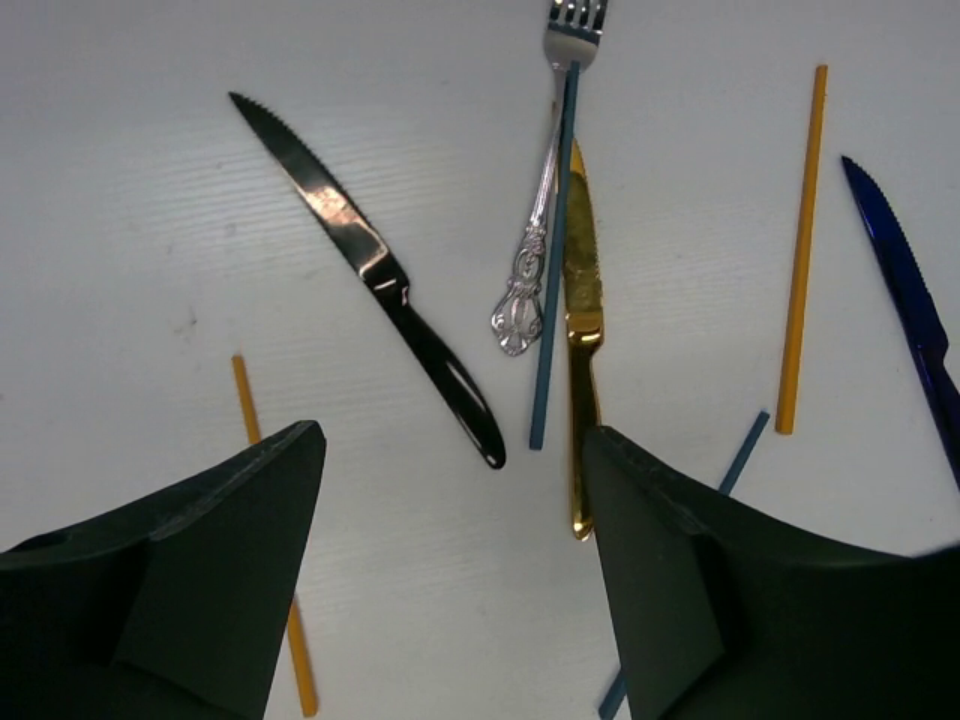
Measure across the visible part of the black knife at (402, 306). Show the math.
Physical size ≈ 20.0 cm
Endpoints: (260, 103), (504, 450)
Size in pixels = √((504 - 260)² + (450 - 103)²) = 424 px
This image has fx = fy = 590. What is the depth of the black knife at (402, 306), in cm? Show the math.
Depth = focal length · physical size / size in pixels = 590 · 20.0 / 424 = 27.8 cm
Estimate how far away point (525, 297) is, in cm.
28.9
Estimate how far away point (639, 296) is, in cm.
29.5
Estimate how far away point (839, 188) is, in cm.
29.9
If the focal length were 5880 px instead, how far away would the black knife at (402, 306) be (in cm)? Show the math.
Depth = focal length · physical size / size in pixels = 5880 · 20.0 / 424 = 277.4 cm
